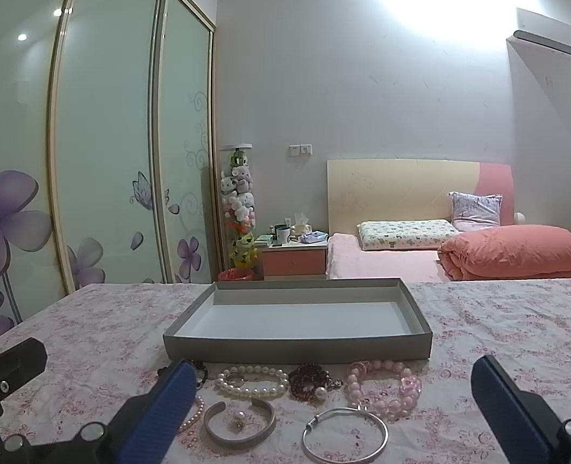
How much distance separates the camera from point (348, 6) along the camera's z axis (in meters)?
2.19

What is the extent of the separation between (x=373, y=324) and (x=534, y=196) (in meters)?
2.62

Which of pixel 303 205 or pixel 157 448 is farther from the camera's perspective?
pixel 303 205

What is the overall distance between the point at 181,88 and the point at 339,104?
1.14 m

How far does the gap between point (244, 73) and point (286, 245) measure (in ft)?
4.61

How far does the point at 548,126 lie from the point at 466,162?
0.95m

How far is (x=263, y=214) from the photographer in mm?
2549

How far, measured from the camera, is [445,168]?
2228 mm

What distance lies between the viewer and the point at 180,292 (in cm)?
63.8

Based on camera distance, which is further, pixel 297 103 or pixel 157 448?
pixel 297 103

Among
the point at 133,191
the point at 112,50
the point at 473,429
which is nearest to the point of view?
the point at 473,429

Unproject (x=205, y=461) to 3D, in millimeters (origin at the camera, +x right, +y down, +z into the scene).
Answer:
(-73, 181, 216)

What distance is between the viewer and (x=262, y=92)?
2.41 metres

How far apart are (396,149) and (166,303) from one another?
2.16 meters

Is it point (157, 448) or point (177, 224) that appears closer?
point (157, 448)

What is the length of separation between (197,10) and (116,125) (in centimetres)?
128.5

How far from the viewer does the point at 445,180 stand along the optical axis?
2.23 meters

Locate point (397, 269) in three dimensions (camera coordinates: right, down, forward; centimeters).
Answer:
(56.8, 18.6, 161.2)

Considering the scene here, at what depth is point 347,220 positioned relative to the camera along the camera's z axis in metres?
2.39

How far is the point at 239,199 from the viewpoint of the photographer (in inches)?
92.46

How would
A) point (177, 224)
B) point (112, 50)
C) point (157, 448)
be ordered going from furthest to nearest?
point (177, 224), point (112, 50), point (157, 448)

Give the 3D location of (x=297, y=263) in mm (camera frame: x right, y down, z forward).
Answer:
(79, 211, 2226)

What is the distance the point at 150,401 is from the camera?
0.261 ft
